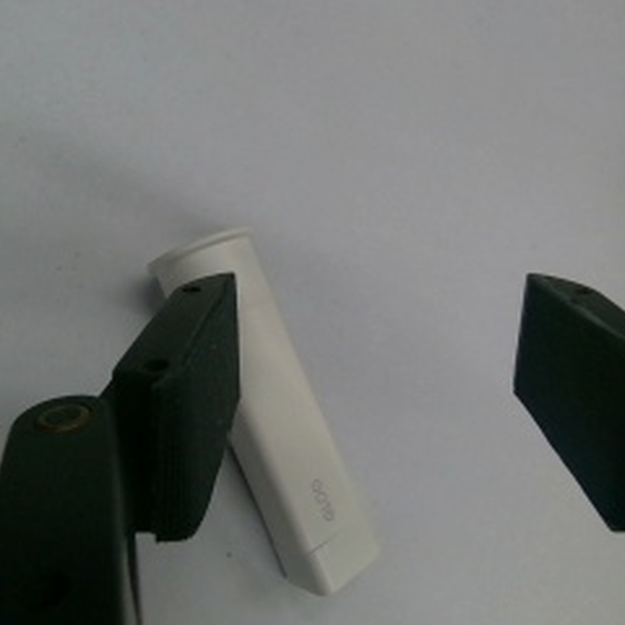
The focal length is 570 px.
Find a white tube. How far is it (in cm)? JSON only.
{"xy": [285, 449], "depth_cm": 12.7}
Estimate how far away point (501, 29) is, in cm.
24.9
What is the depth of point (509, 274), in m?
0.214
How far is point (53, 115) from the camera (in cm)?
13.4
